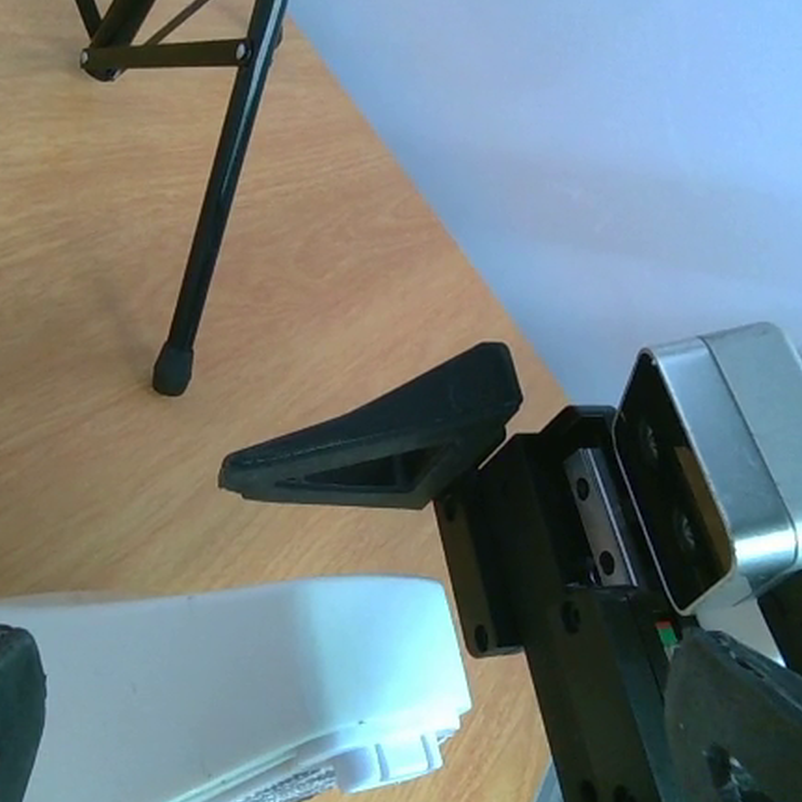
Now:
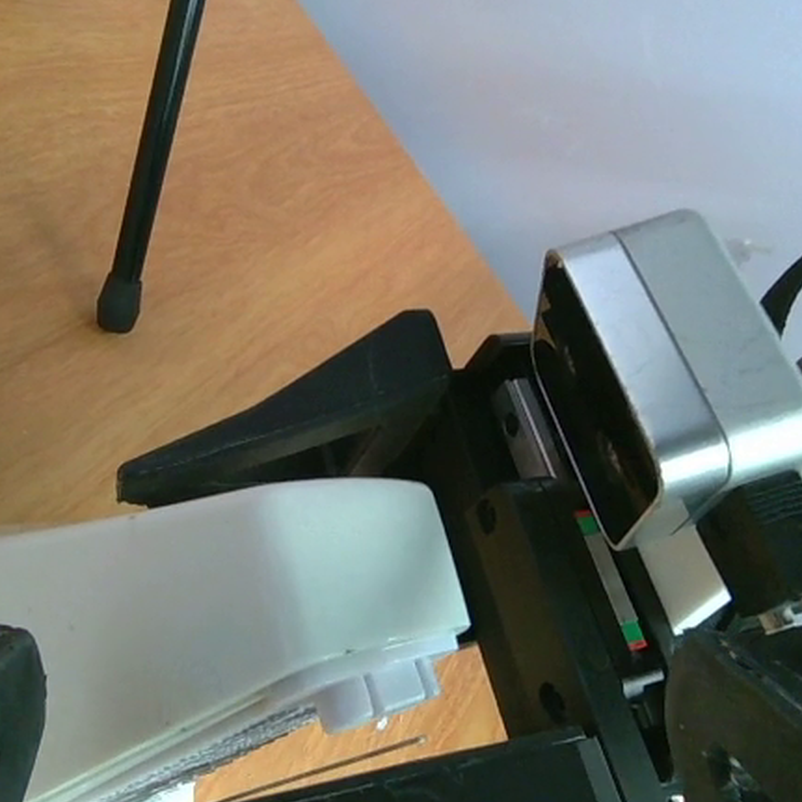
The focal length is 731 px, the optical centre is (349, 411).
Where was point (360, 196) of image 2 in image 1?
[397, 267]
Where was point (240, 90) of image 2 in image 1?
[288, 172]
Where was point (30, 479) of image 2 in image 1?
[89, 528]
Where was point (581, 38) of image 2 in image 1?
[609, 120]
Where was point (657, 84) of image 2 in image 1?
[683, 163]
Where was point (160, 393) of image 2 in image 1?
[208, 451]
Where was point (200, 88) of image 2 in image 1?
[251, 171]
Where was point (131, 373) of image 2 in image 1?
[181, 432]
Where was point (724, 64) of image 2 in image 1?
[747, 144]
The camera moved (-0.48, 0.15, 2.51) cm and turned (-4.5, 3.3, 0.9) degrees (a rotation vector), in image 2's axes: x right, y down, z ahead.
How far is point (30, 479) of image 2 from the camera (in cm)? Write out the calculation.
Same point in image 1: (89, 528)
Lens distortion: small
With the camera's turn undone = (89, 528) rotated by (4.5, -3.3, -0.9) degrees = (45, 476)
Shift in x = 45 - 30 = 15 px
Pixels from centre = 45 - 349 = -304 px
Depth = (focal length * move right - pixels from centre * move ahead) / shift = (731 * (-0.48) - (-304) * 2.51) / 15 = (-350.88 - (-763.04)) / 15 = 412.16 / 15 = 27.5 cm
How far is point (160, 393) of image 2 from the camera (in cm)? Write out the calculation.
Same point in image 1: (208, 451)
Lens distortion: small
With the camera's turn undone = (208, 451) rotated by (4.5, -3.3, -0.9) degrees = (164, 396)
Shift in x = 164 - 160 = 4 px, too small to triangulate
Depth by eye: about 33.8 cm
